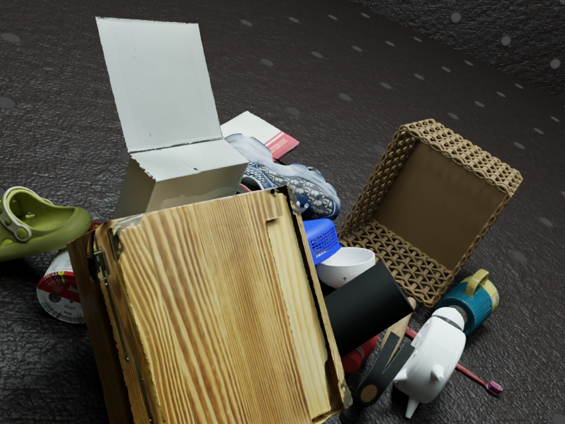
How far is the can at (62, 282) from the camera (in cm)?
83.0
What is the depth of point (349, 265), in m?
1.048
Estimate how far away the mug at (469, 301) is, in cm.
111.9
